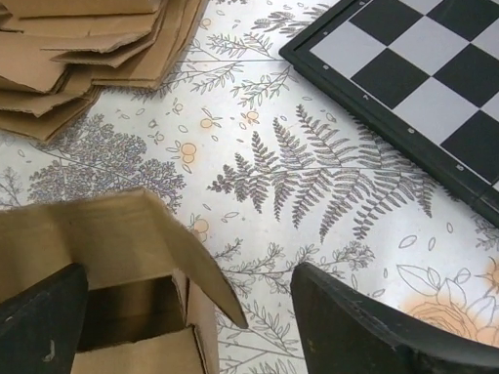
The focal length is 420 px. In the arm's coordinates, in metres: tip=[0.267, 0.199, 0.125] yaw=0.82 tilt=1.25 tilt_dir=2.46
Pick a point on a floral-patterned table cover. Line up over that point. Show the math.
Floral-patterned table cover: at (251, 152)
Where the gripper would land: (188, 272)
Offset right in the picture ≈ 0.020 m
Offset up in the picture ≈ 0.115 m
Picture right, in the arm's axes = (cos(yaw), sin(yaw)) = (cos(0.82), sin(0.82)) = (0.682, 0.731)
Picture up, in the arm's axes = (-sin(yaw), cos(yaw)) = (-0.731, 0.682)
Move = offset right × picture right + offset up × picture up = 0.020 × (0.682, 0.731) + 0.115 × (-0.731, 0.682) = (-0.070, 0.093) m
Target = tip + move = (0.267, 0.199) + (-0.070, 0.093) = (0.197, 0.292) m
Distance to move = √((-0.070)² + 0.093²) = 0.116 m
Already lined up (within 0.02 m)? 0.116 ≥ 0.02, so no
